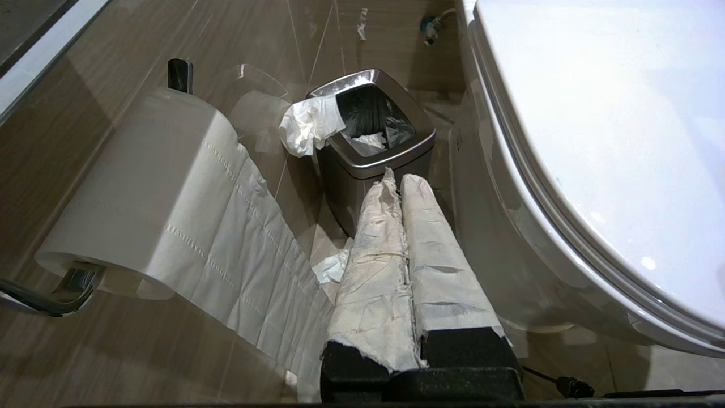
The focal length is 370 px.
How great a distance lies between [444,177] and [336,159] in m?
0.454

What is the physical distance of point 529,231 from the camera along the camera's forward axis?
407 mm

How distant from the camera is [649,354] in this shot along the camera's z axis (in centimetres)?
69.1

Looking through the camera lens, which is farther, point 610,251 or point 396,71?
point 396,71

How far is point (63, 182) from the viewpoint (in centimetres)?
21.8

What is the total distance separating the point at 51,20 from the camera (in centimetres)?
9.7

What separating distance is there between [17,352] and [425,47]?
1.023 metres

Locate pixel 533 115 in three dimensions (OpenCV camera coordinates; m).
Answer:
(0.196, -0.106, 0.415)

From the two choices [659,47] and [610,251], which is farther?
[659,47]

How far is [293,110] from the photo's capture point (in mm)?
636

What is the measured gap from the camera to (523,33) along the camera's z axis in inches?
19.50

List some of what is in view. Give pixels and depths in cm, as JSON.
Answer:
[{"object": "toilet", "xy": [595, 113], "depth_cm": 41.1}]

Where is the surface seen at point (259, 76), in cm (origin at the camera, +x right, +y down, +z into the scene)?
(-13.7, -17.5, 48.5)

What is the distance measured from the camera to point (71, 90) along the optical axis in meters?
0.218

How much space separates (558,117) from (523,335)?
1.586 ft

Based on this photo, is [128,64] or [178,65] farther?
[128,64]

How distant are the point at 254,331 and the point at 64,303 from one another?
148mm

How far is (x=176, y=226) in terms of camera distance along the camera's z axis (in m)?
0.184
